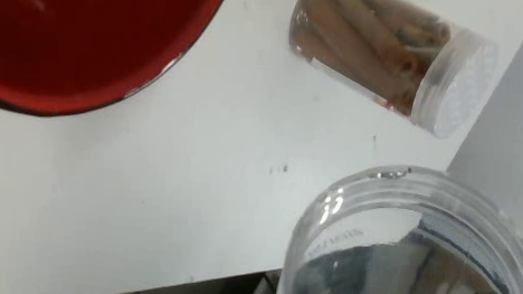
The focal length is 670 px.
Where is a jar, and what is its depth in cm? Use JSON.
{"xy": [425, 67], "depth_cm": 39.6}
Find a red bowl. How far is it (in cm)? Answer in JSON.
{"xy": [43, 46], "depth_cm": 26.8}
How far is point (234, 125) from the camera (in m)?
0.46
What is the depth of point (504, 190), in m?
1.18
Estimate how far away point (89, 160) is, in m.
0.37
